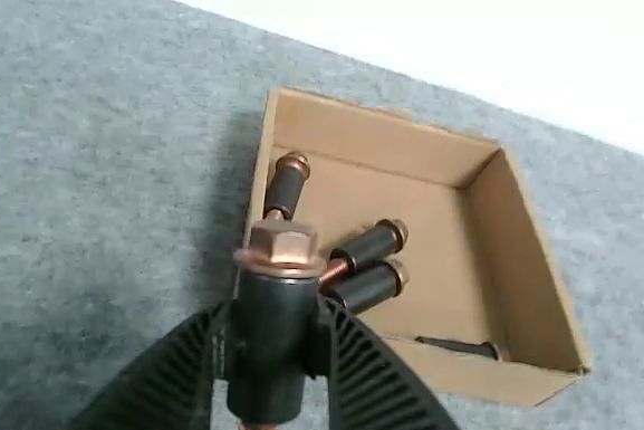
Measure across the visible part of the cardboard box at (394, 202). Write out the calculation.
Actual size: about 20.5 cm
Opposite edges: (272, 93), (586, 373)
Size in the image = sqrt((586 - 272)^2 + (373 - 93)^2) = 421 px
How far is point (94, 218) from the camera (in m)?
0.240
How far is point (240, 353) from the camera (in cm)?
12.1
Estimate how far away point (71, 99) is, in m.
0.295
